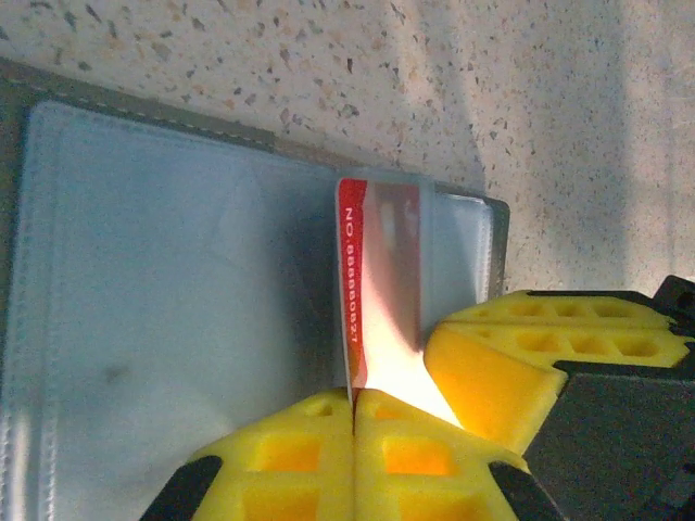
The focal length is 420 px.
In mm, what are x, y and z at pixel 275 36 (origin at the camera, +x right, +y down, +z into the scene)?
(-17, -52, 97)

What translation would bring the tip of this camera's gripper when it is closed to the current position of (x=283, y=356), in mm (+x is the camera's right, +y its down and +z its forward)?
(-17, -10, 11)

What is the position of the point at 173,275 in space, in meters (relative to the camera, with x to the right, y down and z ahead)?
(-0.035, 0.003, 0.086)

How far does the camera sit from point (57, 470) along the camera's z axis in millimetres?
75

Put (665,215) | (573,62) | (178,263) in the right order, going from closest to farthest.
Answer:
(178,263) < (573,62) < (665,215)

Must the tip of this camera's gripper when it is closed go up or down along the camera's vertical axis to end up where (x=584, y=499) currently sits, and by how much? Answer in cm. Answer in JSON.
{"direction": "down", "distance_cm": 2.6}

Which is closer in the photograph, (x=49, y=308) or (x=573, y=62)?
(x=49, y=308)

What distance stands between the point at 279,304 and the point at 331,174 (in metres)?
0.036

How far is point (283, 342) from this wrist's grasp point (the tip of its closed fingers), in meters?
0.024

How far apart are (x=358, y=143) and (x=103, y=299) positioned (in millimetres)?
73

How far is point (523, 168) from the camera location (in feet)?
0.574

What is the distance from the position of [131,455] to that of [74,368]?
0.021 m

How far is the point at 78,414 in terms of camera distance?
0.076 meters

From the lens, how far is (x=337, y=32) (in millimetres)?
108

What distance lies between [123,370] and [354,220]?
5.5 centimetres

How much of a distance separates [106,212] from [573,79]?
0.210m

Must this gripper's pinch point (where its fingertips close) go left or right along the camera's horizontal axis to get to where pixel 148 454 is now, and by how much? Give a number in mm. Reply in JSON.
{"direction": "left", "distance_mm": 41}

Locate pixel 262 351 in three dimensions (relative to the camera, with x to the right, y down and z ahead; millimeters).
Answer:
(-20, 22, 100)

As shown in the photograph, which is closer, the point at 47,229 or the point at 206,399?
the point at 47,229

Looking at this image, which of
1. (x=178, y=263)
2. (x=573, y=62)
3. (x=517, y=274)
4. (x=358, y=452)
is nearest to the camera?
(x=358, y=452)

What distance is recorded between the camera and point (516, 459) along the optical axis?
63 millimetres

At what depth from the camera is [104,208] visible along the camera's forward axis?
7.7 centimetres

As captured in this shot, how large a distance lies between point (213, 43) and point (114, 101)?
0.024 meters

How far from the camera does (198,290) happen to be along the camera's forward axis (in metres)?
0.089

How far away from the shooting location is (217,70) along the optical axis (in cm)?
8.9

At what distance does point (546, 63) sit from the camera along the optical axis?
181 millimetres
